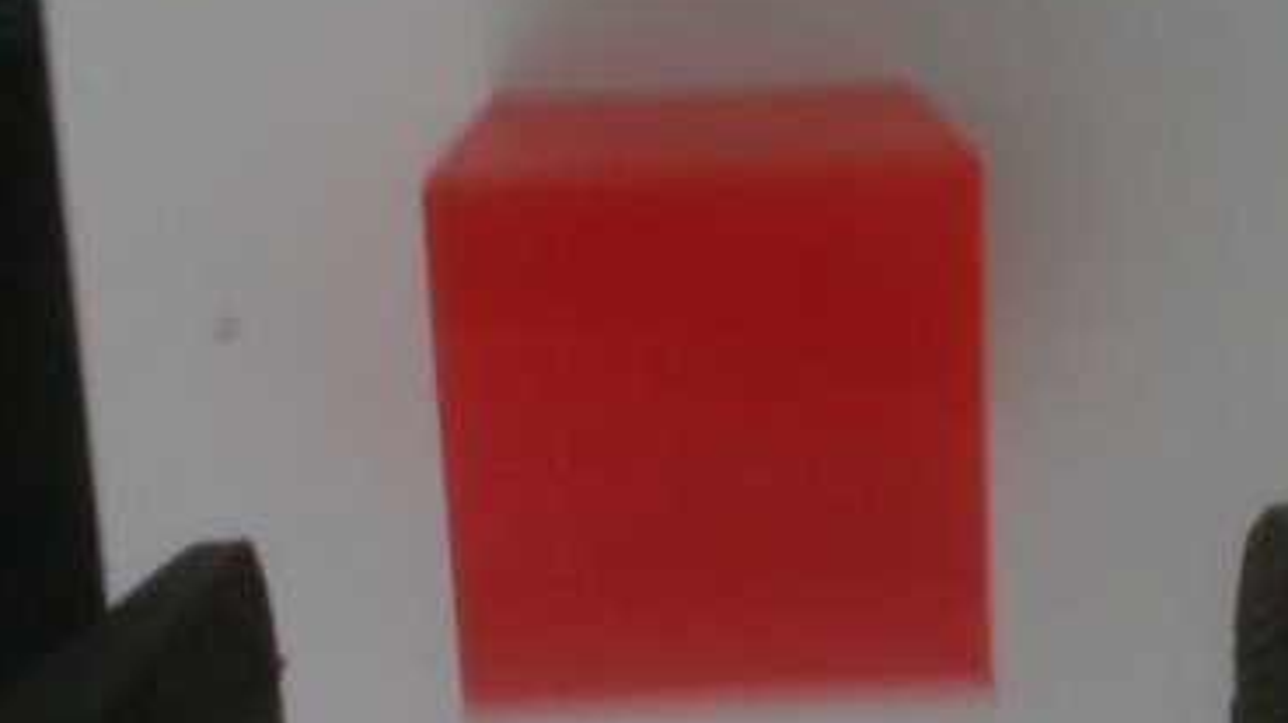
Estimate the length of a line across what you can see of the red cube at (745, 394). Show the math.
Physical span ≈ 4.9 cm
Edges: (436, 410), (983, 383)
Span in the image = √((983 − 436)² + (410 − 383)²) = 548 px
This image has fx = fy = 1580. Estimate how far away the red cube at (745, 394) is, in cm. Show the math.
Depth = focal length × physical span ÷ span in the image = 1580 × 4.9 ÷ 548 = 14.1 cm
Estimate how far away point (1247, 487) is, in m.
0.197
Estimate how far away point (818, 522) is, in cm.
14.2
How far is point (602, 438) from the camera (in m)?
0.141
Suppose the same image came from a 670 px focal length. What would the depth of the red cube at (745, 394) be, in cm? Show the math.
Depth = focal length × physical span ÷ span in the image = 670 × 4.9 ÷ 548 = 6.0 cm
